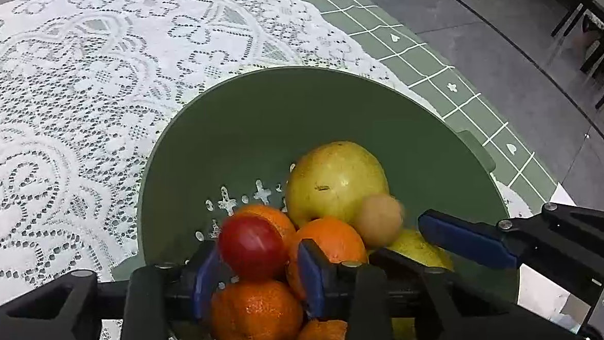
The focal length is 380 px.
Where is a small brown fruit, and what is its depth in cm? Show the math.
Pixel: (382, 221)
Edge pixels: (358, 233), (402, 204)
Size in the image = sqrt((402 - 358)**2 + (233 - 204)**2) = 53 px
Physical size ~ 2.7 cm
Distance from the camera = focal length * physical size / size in the image = 380 * 2.7 / 53 = 19.4 cm
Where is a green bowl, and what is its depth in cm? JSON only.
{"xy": [307, 77], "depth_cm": 22.4}
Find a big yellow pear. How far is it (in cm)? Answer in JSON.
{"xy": [335, 182], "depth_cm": 20.6}
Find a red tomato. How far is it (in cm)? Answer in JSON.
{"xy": [253, 249], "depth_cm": 16.8}
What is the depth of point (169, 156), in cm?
17.5
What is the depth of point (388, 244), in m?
0.19
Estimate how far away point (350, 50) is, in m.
0.40
